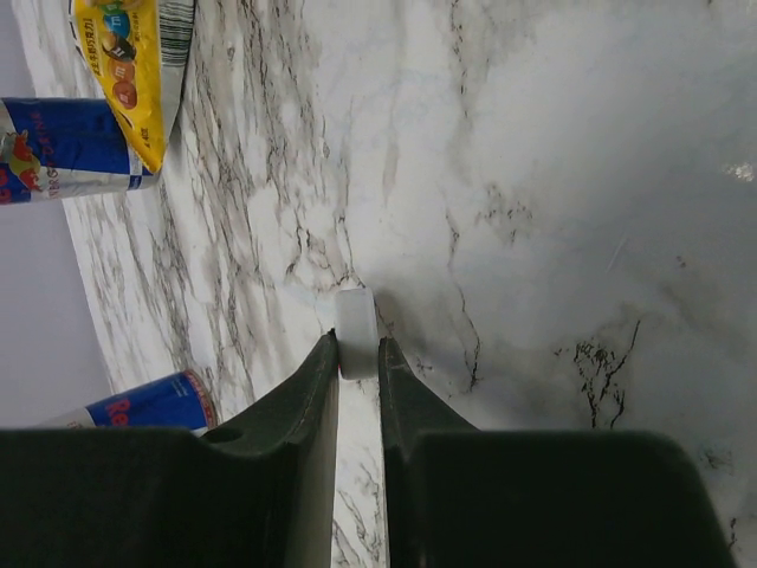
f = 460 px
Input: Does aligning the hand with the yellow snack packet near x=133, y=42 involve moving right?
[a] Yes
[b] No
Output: [b] No
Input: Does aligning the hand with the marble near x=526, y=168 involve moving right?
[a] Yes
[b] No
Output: [a] Yes
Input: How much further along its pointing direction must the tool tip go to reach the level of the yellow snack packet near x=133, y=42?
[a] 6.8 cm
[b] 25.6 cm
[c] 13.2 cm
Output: [c] 13.2 cm
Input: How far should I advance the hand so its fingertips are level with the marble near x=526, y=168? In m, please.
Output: 0.012 m
